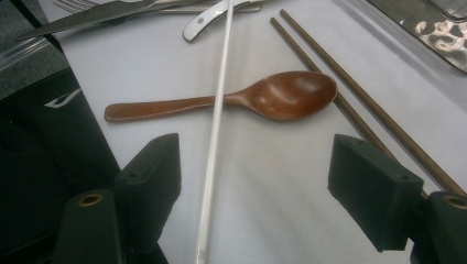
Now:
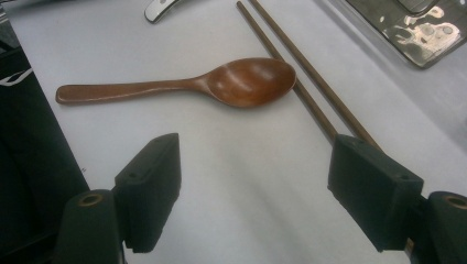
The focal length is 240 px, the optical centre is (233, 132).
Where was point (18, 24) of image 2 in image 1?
[68, 50]
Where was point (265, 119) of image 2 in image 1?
[307, 131]
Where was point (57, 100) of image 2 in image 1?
[106, 119]
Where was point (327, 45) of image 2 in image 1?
[364, 55]
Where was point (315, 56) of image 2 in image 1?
[352, 67]
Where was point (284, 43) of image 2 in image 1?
[320, 55]
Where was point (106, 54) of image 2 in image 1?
[148, 74]
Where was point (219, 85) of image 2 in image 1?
[262, 99]
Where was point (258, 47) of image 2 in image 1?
[294, 61]
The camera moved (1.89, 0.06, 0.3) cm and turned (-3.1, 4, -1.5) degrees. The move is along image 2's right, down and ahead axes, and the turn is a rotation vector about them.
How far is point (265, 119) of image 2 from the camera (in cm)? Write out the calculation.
Match in image 1: (307, 131)
Lens distortion: small
Without the rotation = (307, 131) rotated by (3.1, -4, 1.5) degrees = (289, 120)
Parallax in x = 289 - 265 = 24 px
Pixels from centre = 289 - 233 = 56 px
Depth = (focal length * move right - pixels from centre * move ahead) / parallax = (240 * 1.89 - 56 * 0.3) / 24 = (453.6 - 16.8) / 24 = 436.8 / 24 = 18.2 cm
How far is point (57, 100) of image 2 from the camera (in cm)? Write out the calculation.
Match in image 1: (106, 119)
Lens distortion: small
Without the rotation = (106, 119) rotated by (3.1, -4, 1.5) degrees = (84, 101)
Parallax in x = 84 - 57 = 27 px
Pixels from centre = 84 - 233 = -149 px
Depth = (focal length * move right - pixels from centre * move ahead) / parallax = (240 * 1.89 - (-149) * 0.3) / 27 = (453.6 - (-44.7)) / 27 = 498.3 / 27 = 18.5 cm
